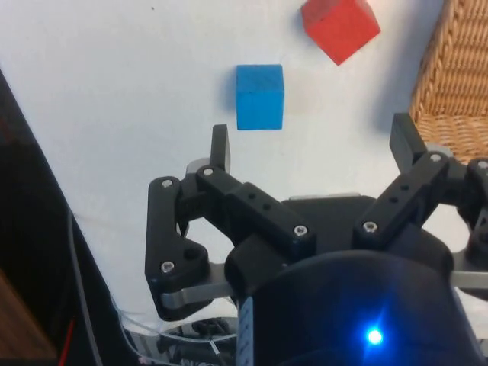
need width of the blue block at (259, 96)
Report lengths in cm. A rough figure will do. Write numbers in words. Five centimetres
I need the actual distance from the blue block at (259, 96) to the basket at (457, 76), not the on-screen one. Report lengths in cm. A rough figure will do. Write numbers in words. Twenty-one centimetres
